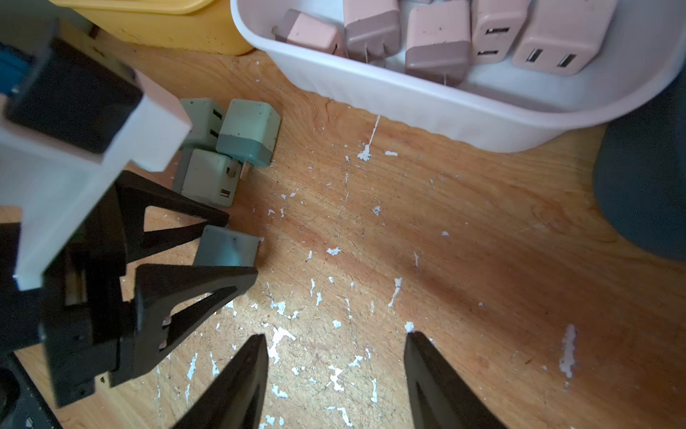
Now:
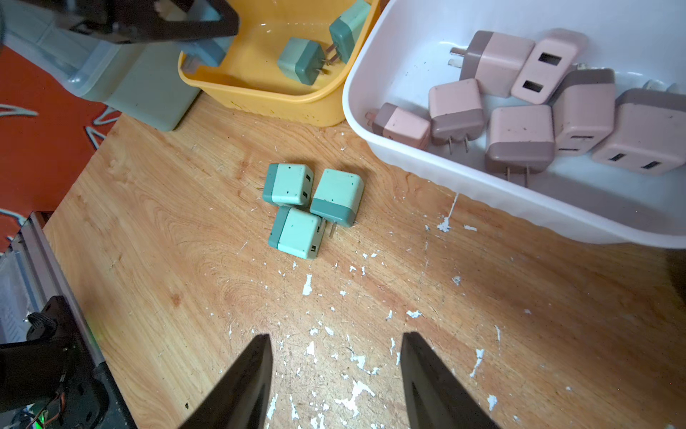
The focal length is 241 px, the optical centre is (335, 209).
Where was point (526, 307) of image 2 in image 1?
[443, 229]
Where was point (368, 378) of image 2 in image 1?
[288, 323]
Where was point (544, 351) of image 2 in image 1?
[460, 271]
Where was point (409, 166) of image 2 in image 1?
[322, 84]
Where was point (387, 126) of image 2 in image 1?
[290, 35]
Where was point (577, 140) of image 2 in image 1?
[493, 36]
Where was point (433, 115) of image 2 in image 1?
[346, 23]
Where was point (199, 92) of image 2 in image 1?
[92, 28]
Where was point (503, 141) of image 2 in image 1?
[418, 45]
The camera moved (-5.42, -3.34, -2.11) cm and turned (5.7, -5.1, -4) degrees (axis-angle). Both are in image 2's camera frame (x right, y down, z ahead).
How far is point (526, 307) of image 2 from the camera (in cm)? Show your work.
Same point in image 1: (443, 229)
Lens distortion: small
With the camera's turn undone = (443, 229) rotated by (-5.7, 5.1, 4) degrees = (469, 264)
Parallax in x = 469 - 526 = -57 px
Pixels from centre = 469 - 335 = 134 px
Depth = (focal length × move right - pixels from centre × move ahead) / parallax = (241 × (-5.42) - 134 × (-2.11)) / (-57) = (-1306.22 - (-282.74)) / (-57) = -1023.48 / (-57) = 18.0 cm
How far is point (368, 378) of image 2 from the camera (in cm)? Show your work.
Same point in image 1: (288, 323)
Lens distortion: small, but non-square pixels can throw off triangulation
Estimated depth ≈ 20.3 cm
